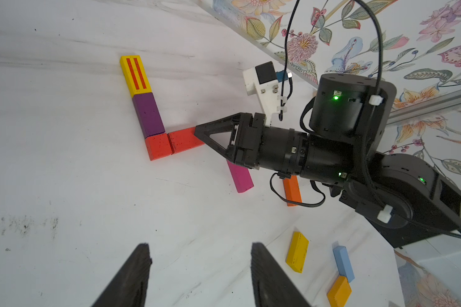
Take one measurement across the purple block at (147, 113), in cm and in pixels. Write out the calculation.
Physical size ≈ 6.0 cm
Edge pixels: (141, 93), (154, 135)
Size in pixels = √((154 - 141)² + (135 - 93)²) = 44 px
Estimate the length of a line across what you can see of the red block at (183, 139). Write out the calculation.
Physical size ≈ 4.1 cm
Edge pixels: (170, 143), (195, 136)
Size in pixels = √((195 - 170)² + (143 - 136)²) = 26 px
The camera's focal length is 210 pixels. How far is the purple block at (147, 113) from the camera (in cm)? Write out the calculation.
Depth = focal length · physical size / size in pixels = 210 · 6.0 / 44 = 28.6 cm
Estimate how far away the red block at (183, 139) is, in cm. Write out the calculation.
Depth = focal length · physical size / size in pixels = 210 · 4.1 / 26 = 33.1 cm
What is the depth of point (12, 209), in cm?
20.8
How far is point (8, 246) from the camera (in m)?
0.199
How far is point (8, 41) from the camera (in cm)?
24.4
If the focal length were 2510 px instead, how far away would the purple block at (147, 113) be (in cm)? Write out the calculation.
Depth = focal length · physical size / size in pixels = 2510 · 6.0 / 44 = 342.3 cm
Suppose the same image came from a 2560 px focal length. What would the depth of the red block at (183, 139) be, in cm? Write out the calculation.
Depth = focal length · physical size / size in pixels = 2560 · 4.1 / 26 = 403.7 cm
